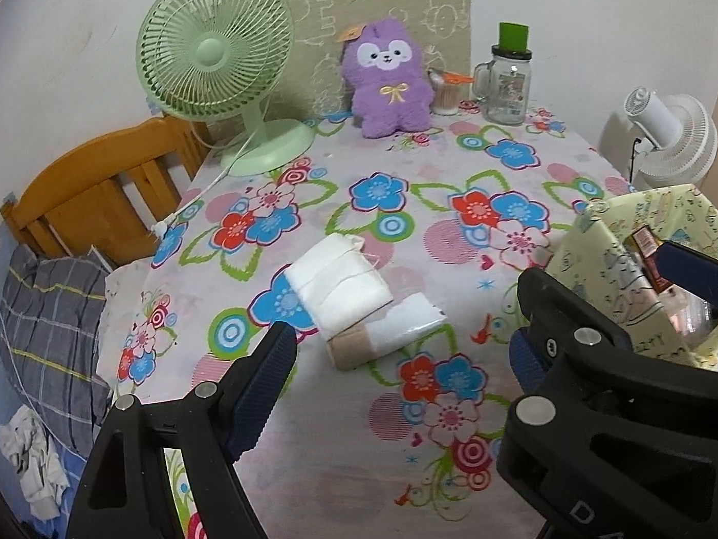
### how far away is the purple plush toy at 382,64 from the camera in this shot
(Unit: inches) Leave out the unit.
17.6

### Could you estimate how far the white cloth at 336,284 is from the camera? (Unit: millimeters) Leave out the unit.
263

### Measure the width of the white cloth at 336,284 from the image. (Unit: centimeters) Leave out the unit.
7.0

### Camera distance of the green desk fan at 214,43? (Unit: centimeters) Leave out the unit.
26.4

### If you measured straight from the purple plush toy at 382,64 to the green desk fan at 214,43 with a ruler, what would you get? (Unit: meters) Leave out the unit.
0.268

